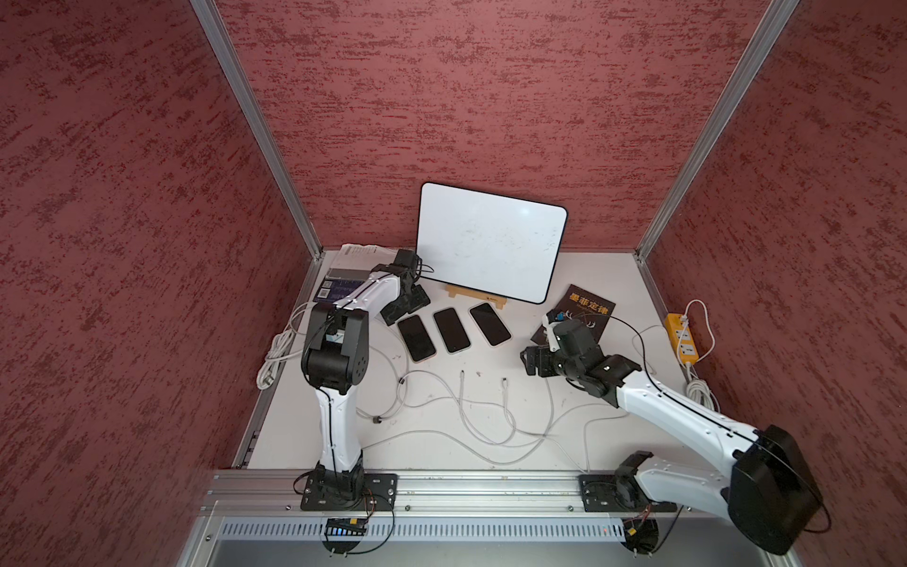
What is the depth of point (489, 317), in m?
1.04
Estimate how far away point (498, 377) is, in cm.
92.6
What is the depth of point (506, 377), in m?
0.92
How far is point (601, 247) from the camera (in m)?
1.27
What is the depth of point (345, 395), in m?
0.57
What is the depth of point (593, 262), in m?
1.22
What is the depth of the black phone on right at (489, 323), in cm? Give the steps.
Actual span ≈ 15.0 cm
Edges: (475, 304), (503, 342)
Apparent span = √((503 - 475)² + (342 - 304)²) = 47 px
Focal length ≈ 340 px
Distance from the camera = focal length × actual span / apparent span = 340 × 15.0 / 47 = 108.5 cm
